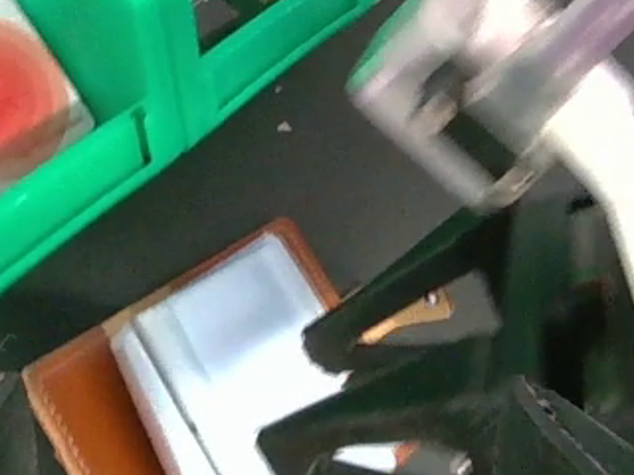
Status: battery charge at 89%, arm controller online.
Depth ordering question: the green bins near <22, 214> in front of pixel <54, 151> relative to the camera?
Yes
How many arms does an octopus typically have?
An octopus typically has eight arms.
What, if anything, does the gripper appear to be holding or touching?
Nothing clearly held
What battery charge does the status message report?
The status message reports a battery charge of 89%.
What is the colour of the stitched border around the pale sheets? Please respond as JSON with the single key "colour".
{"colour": "brown"}
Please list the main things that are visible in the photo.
The photo shows a green plastic crate with a red and white item inside, a brown leather-like object with pale sheets, a partly hidden tan object, and a black gripper on a dark surface.
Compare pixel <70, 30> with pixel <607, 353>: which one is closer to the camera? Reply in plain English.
It looks like pixel <607, 353> is nearer.
